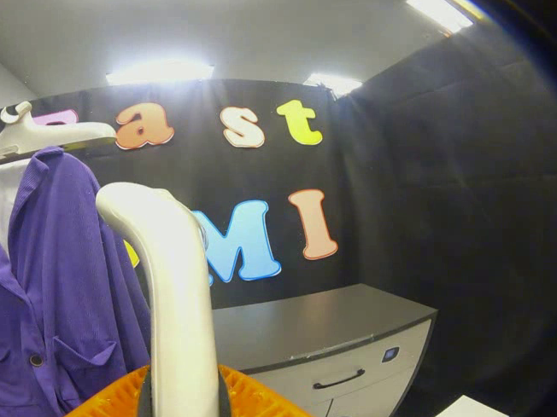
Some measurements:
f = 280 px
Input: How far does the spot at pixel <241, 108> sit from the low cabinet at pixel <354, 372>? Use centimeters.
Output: around 112.8 centimeters
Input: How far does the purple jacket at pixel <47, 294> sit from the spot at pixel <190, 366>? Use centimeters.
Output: around 33.3 centimeters
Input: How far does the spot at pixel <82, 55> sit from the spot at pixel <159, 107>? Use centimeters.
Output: around 262.8 centimeters
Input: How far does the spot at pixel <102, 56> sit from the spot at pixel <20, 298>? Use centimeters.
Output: around 351.2 centimeters
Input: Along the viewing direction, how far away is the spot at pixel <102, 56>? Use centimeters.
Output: around 240.4 centimeters
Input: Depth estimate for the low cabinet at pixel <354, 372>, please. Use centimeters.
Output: around 41.3 centimeters
